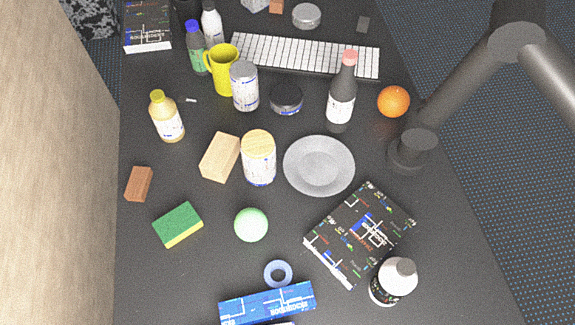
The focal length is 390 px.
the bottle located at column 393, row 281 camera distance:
656 millimeters
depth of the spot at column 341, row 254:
778 millimeters
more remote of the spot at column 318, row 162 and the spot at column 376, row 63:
the spot at column 376, row 63
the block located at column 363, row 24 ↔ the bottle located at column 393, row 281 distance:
769 millimeters
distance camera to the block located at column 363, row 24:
1137 millimeters
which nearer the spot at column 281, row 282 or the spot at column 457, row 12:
the spot at column 281, row 282
